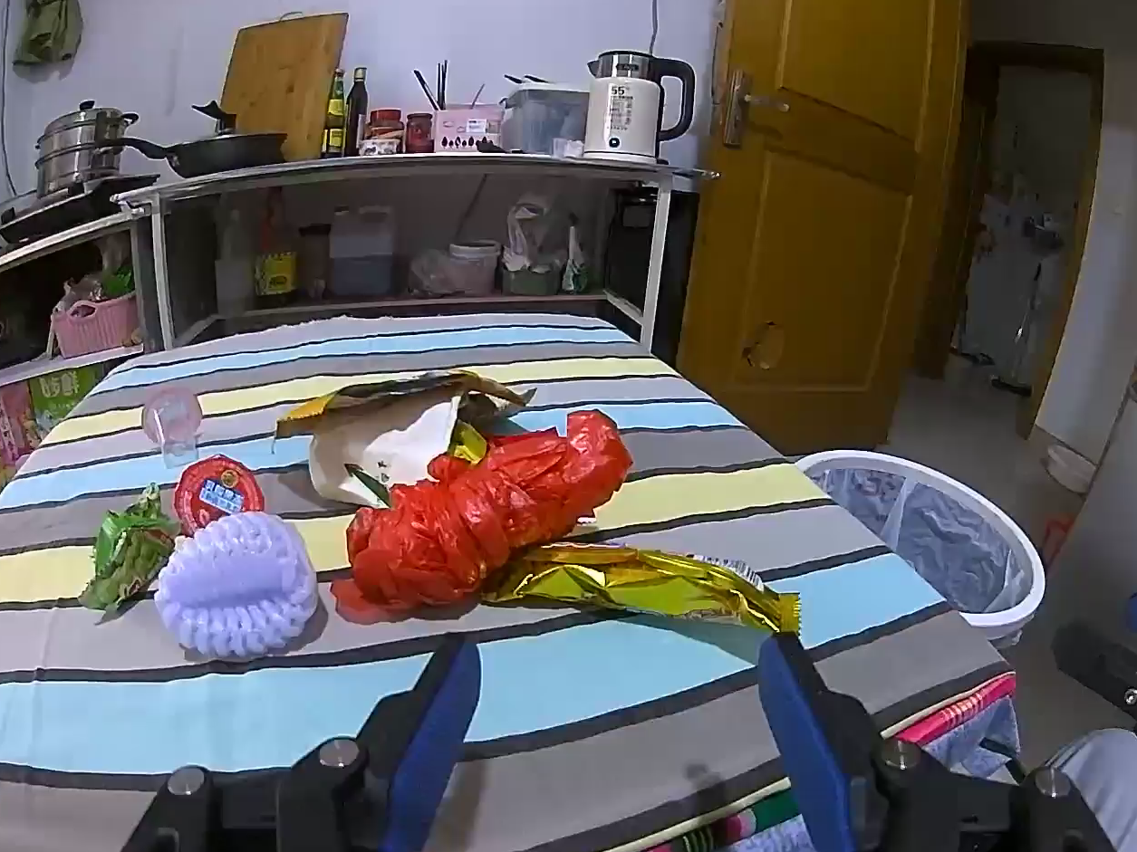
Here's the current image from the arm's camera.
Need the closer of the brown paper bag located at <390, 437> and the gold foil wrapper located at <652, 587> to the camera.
the gold foil wrapper
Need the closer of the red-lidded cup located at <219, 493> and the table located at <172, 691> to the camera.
the table
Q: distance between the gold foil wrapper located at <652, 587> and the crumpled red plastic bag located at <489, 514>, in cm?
roughly 6.7 cm
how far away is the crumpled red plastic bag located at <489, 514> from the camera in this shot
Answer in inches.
roughly 8.0 in
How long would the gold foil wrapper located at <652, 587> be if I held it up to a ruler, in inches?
roughly 4.7 in
